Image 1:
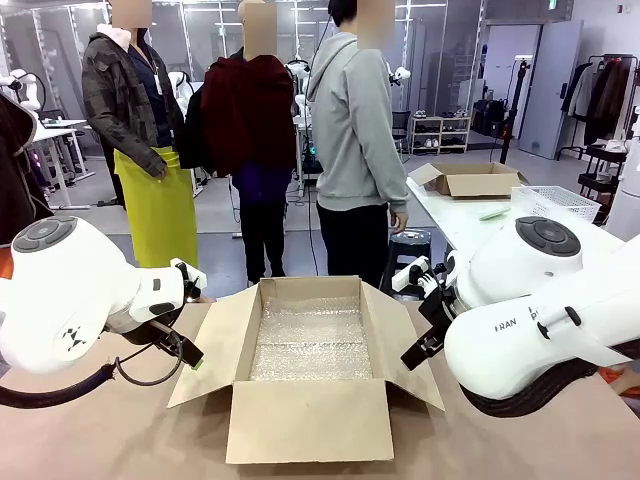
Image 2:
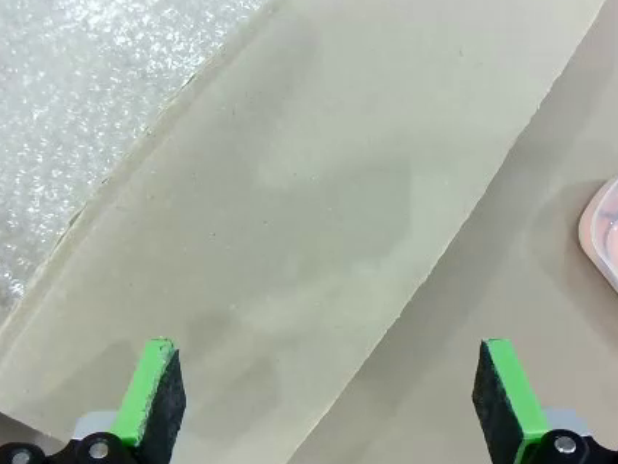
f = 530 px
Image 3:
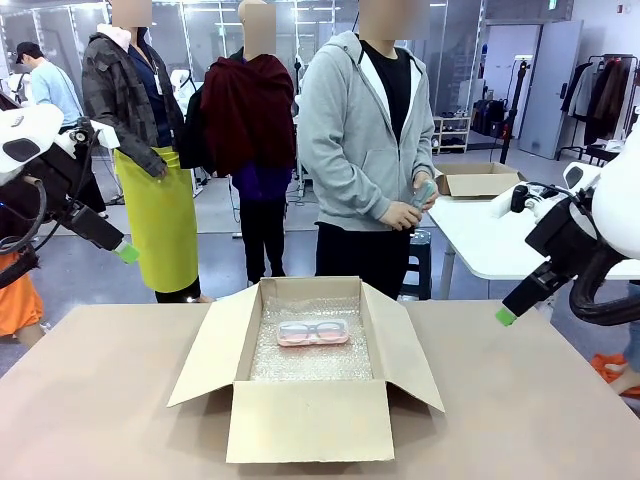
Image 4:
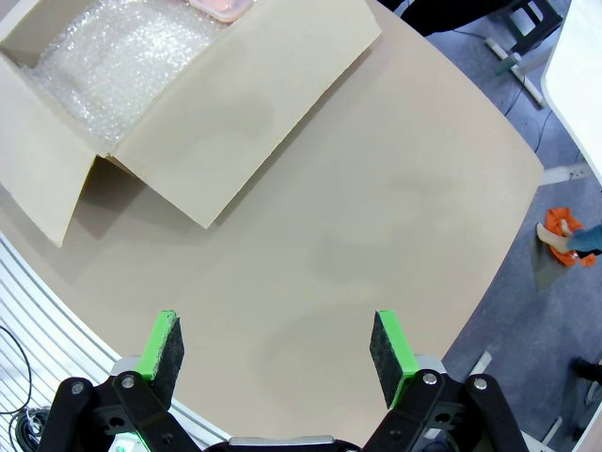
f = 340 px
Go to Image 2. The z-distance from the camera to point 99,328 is 0.14m.
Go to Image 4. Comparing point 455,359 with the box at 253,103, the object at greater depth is point 455,359.
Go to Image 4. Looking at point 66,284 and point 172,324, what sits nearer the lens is point 172,324.
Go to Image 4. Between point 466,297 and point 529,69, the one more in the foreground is point 466,297.
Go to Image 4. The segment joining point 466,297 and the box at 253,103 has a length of 0.37m.
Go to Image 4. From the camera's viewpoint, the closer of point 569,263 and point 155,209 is point 155,209.
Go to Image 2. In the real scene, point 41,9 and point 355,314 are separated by 0.21m, point to point.
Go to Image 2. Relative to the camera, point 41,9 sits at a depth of 0.23m.
